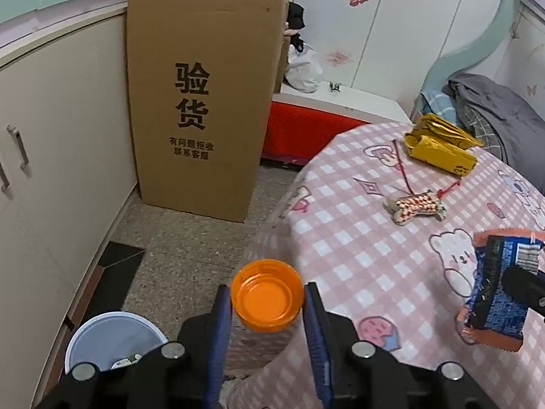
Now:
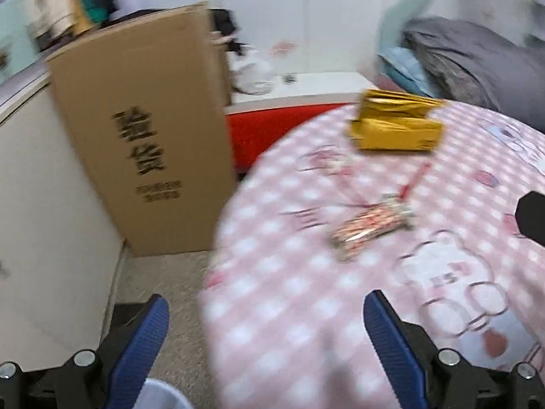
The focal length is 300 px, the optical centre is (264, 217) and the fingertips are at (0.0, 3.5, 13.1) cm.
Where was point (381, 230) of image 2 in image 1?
[423, 211]
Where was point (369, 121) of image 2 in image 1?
[423, 137]
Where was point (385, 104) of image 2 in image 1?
[439, 129]
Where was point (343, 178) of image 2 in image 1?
[397, 171]
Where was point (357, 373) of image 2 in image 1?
[400, 297]
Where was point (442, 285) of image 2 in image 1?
[457, 262]
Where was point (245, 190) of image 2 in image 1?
[325, 154]
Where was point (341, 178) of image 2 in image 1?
[395, 170]
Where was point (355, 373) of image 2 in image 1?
[399, 297]
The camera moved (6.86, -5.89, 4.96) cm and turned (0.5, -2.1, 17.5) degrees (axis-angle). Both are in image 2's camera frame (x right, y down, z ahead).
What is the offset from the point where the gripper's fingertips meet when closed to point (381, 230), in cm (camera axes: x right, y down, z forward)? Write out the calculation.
Same point in image 1: (423, 211)
Lens distortion: too large to triangulate
Depth ≈ 20.1 cm
Right of the camera ≈ 8.2 cm
Down from the camera ≈ 0.9 cm
From the fingertips = (right, down, depth) - fingertips = (8.2, 0.9, 20.1) - (0.0, 3.5, 13.1) = (8.2, -2.6, 7.0) cm
Between the fingers? no
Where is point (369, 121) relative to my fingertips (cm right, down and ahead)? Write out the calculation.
Same point in image 1: (423, 137)
Lens distortion: too large to triangulate
Depth ≈ 26.3 cm
Right of the camera ≈ 9.9 cm
Down from the camera ≈ -9.1 cm
From the fingertips = (right, down, depth) - fingertips = (9.9, -9.1, 26.3) - (0.0, 3.5, 13.1) = (9.9, -12.6, 13.2) cm
Between the fingers? no
